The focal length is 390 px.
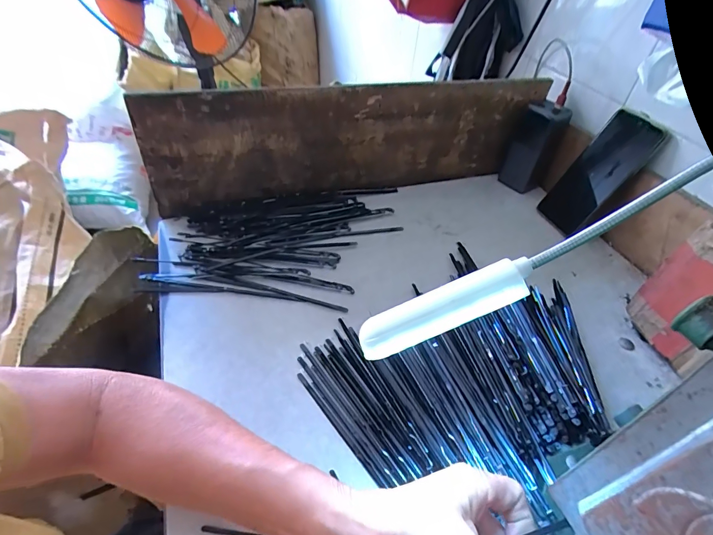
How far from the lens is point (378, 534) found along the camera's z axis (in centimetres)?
20.0

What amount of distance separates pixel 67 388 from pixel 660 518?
307mm

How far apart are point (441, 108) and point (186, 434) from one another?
500mm

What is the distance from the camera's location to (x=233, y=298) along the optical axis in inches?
17.12

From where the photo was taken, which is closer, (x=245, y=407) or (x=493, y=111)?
(x=245, y=407)

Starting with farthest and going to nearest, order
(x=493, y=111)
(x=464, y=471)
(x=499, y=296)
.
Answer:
(x=493, y=111) → (x=464, y=471) → (x=499, y=296)

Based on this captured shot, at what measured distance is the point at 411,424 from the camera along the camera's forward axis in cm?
34.1

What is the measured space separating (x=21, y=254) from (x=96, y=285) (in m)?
0.170

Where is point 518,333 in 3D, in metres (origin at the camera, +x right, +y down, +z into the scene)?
(0.164, 0.066, 0.397)

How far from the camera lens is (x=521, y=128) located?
22.93 inches

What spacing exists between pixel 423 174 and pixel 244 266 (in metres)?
0.321

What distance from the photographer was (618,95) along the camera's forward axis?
52.5 centimetres

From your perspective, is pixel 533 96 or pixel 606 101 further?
pixel 533 96

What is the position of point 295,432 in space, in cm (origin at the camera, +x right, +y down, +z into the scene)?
(-5.2, 14.2, 34.0)

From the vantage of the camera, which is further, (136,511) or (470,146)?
(470,146)

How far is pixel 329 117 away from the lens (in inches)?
19.85

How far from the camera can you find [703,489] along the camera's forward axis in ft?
0.366

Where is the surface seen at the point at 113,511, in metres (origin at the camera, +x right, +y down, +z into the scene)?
(-0.286, 0.287, 0.464)

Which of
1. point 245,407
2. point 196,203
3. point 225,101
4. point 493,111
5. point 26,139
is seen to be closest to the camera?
point 245,407

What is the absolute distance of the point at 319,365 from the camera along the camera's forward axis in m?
0.380

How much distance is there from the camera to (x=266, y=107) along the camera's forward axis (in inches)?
18.55

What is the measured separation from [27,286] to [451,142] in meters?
0.626

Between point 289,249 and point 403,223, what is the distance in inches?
6.50
